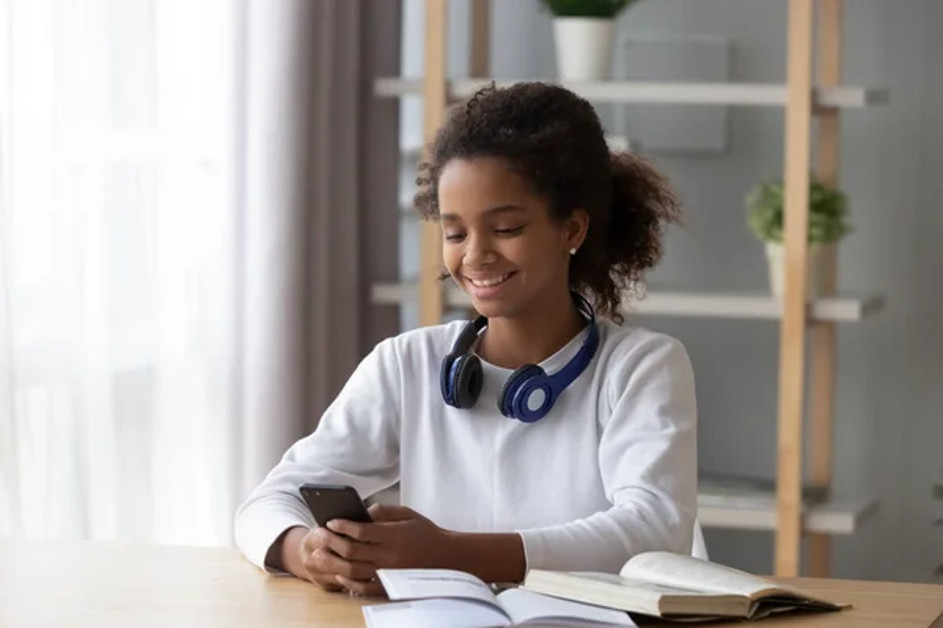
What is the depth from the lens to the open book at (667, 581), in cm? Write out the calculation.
Edges: (526, 573), (850, 606)
Physical span parallel to the image plane ≈ 33.8 cm
Apparent span = √((850 − 526)² + (606 − 573)²) = 326 px
Focal length ≈ 2660 px
Depth = focal length × physical span / apparent span = 2660 × 33.8 / 326 = 275.8 cm
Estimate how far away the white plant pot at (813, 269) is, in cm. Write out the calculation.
Edges: (763, 246), (834, 246)
Physical span parallel to the image plane ≈ 11.6 cm
Apparent span = 834 − 763 = 71 px
Depth = focal length × physical span / apparent span = 2660 × 11.6 / 71 = 434.6 cm
